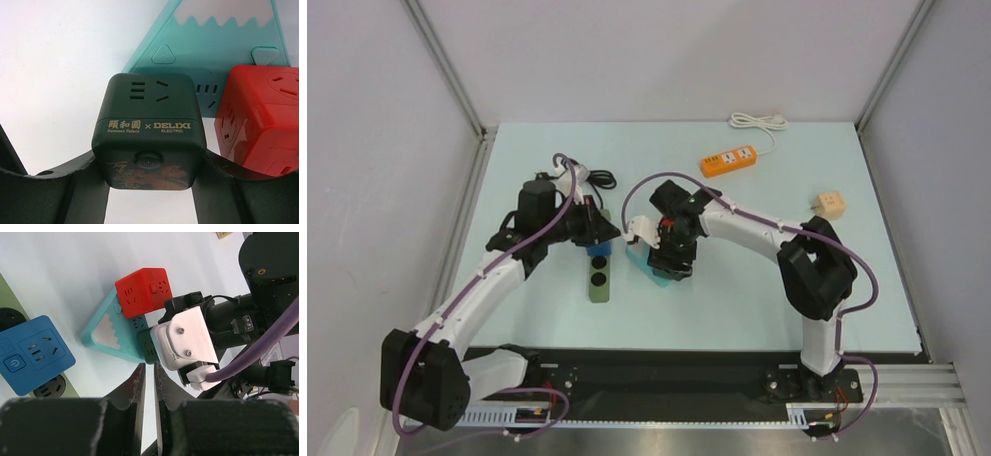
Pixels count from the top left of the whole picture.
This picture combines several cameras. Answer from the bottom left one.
Query: Please report the distance between the lens and the blue cube near (35, 352).
Result: 17.3 centimeters
Query: Where along the depth axis is the red cube near (142, 292), counting from the camera?
Result: 24.7 centimeters
Query: camera to the teal triangular strip near (110, 337) distance pls
Result: 27.4 centimeters
Query: Depth estimate for the spot at (277, 255), please.
Result: 14.6 centimeters
Query: Find the distance between the spot at (126, 321) and the camera.
Result: 29.1 centimeters
Query: Let me know the depth of the spot at (134, 277).
Result: 24.5 centimeters
Query: Quick sanity check: the spot at (51, 407) more than 1 centimeter out from the camera? (Y/N)
Result: Y
Query: Tell me the distance from the camera to the spot at (197, 298).
Result: 22.1 centimeters
